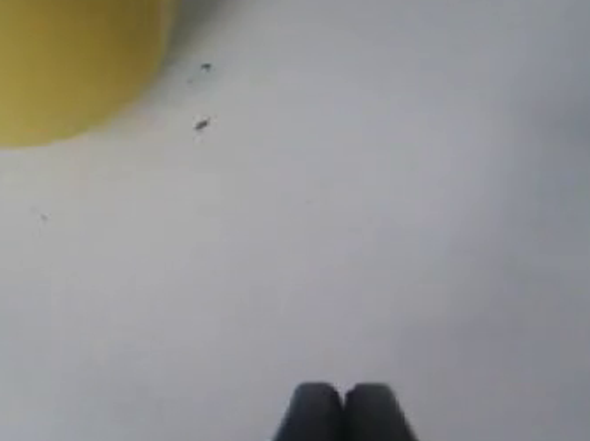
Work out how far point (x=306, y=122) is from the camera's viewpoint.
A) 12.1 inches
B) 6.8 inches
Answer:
B
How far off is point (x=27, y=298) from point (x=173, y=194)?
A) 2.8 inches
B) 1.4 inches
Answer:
B
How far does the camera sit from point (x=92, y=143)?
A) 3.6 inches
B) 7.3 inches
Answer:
B
